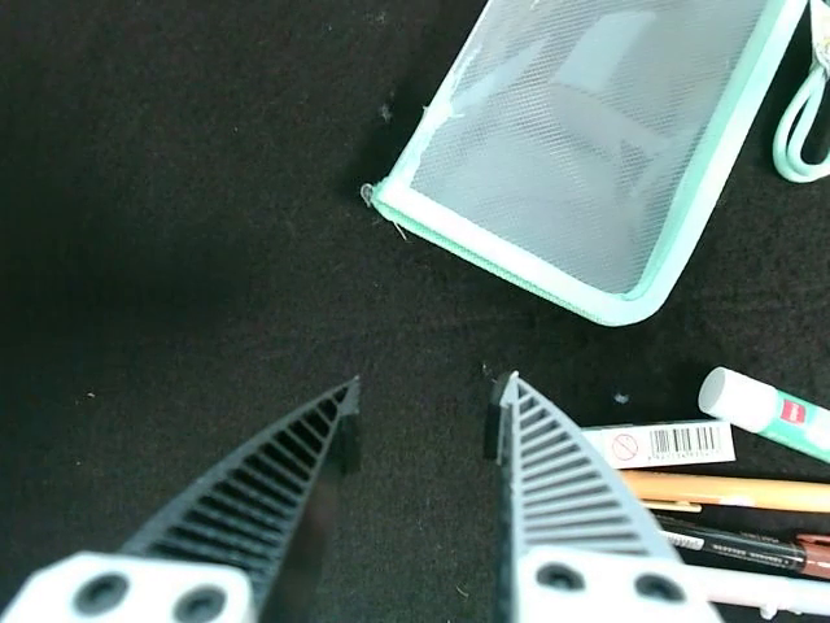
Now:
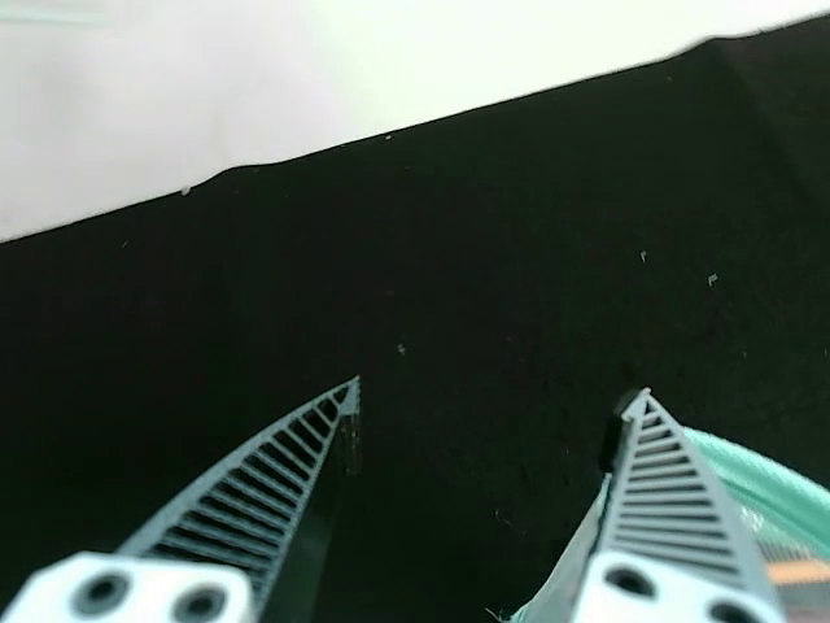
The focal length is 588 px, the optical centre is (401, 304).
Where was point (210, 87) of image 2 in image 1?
out of view
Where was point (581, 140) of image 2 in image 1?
out of view
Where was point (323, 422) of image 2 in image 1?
on the gripper
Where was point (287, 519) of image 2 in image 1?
on the gripper
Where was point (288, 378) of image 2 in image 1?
[213, 117]
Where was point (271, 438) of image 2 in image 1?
on the gripper
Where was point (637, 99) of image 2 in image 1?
out of view
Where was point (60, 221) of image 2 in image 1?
out of view
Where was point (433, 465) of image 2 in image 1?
[415, 289]
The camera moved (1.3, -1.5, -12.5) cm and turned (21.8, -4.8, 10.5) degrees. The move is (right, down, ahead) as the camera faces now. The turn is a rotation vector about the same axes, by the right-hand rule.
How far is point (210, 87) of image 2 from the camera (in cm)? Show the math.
Same point in image 1: out of view, so can't triangulate
Estimated depth: about 42.6 cm
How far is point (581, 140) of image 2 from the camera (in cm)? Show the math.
Same point in image 1: out of view, so can't triangulate
Estimated depth: about 43.2 cm
